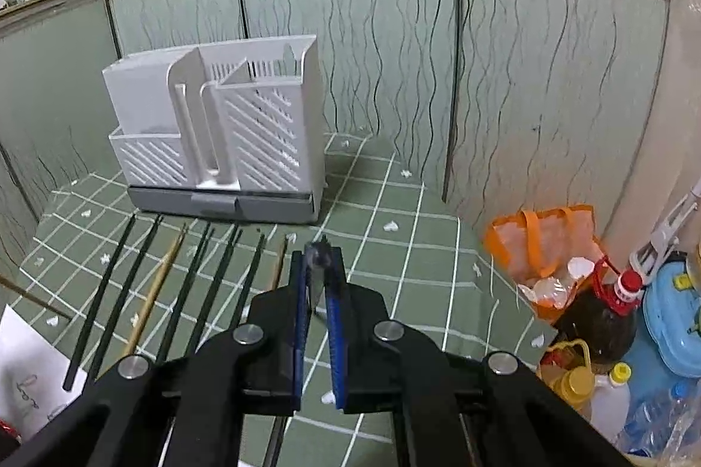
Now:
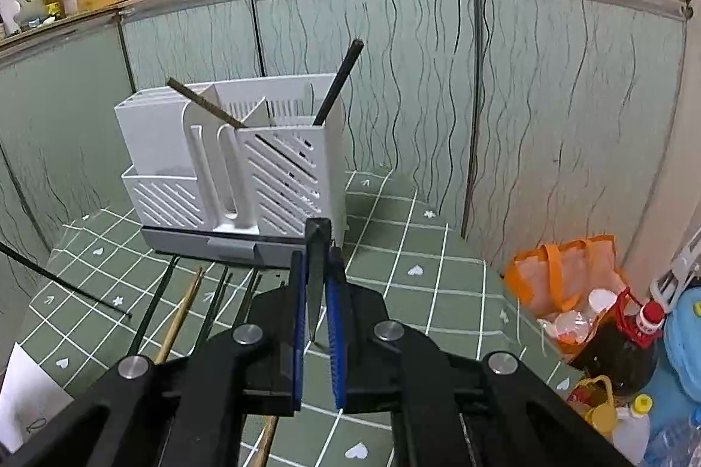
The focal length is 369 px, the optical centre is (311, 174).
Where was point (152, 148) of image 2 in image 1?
[138, 108]
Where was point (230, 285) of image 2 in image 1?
[213, 239]
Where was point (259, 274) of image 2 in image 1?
[240, 229]
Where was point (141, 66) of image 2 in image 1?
[128, 36]
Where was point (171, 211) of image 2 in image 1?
[156, 169]
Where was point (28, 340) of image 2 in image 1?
[19, 302]
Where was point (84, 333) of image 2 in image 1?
[72, 290]
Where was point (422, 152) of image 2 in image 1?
[402, 119]
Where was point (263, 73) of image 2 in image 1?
[246, 38]
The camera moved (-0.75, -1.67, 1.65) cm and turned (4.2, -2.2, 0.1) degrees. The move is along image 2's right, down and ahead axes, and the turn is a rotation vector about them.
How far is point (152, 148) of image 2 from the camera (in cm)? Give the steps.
Match in image 1: (138, 108)
Lens distortion: too large to triangulate
Depth by eye: about 37.5 cm
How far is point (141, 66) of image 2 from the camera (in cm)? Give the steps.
Match in image 1: (128, 36)
Lens distortion: too large to triangulate
Depth by eye: about 91.8 cm
